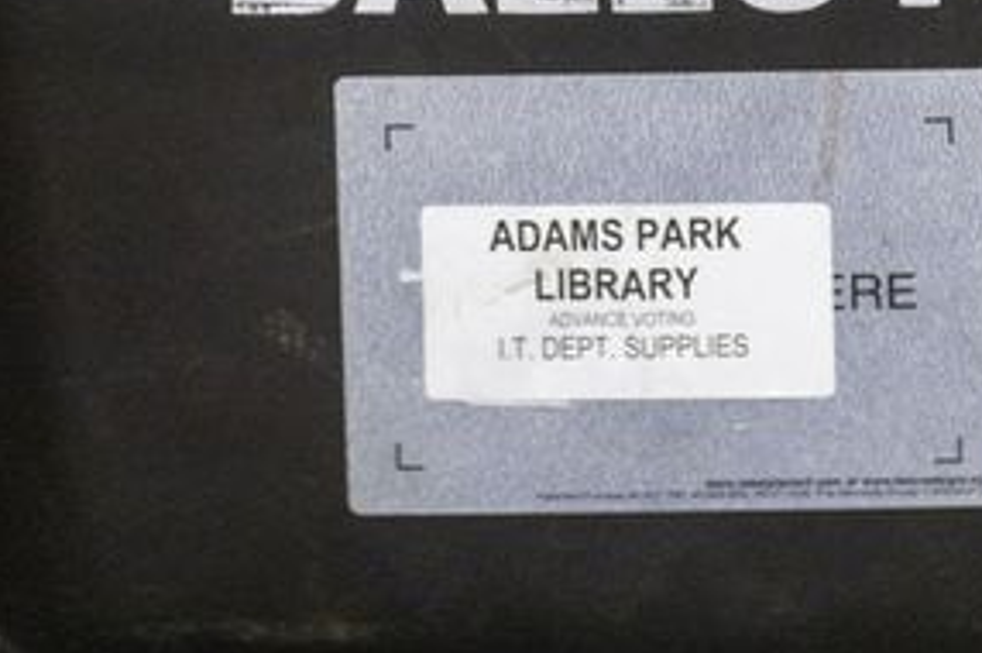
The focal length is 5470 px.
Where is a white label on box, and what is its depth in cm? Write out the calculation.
Location: (630, 304)
Edges: (427, 304), (829, 304)
Span in the image = 829 - 427 = 402 px
Real span ~ 10.5 cm
Depth = focal length * real span / span in the image = 5470 * 10.5 / 402 = 142.9 cm
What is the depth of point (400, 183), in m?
1.418
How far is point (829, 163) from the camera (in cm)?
141.0
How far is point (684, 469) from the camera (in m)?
1.446
